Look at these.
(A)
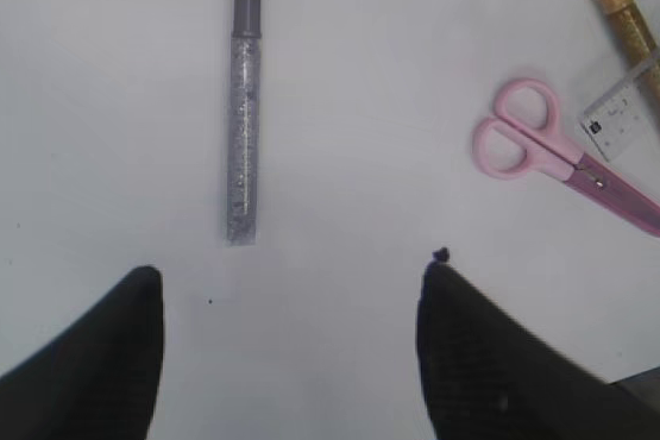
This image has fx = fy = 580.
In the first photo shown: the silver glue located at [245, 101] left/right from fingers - Left by 0.019 m
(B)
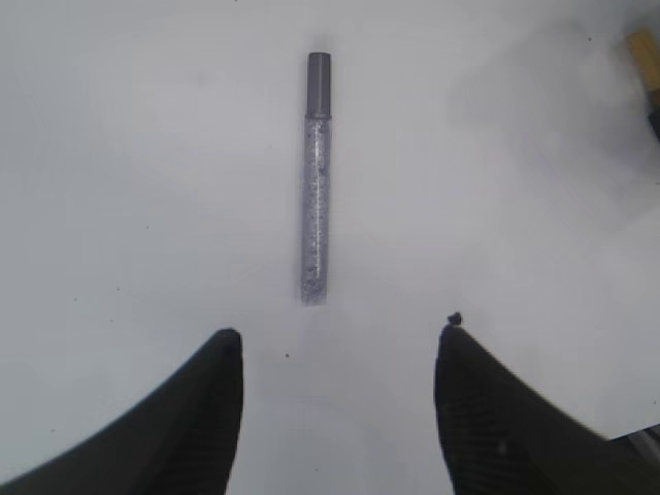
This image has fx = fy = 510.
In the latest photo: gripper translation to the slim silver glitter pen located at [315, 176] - Left by 0.011 m, up by 0.009 m and forward by 0.153 m
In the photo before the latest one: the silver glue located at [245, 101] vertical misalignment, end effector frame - Up by 0.003 m
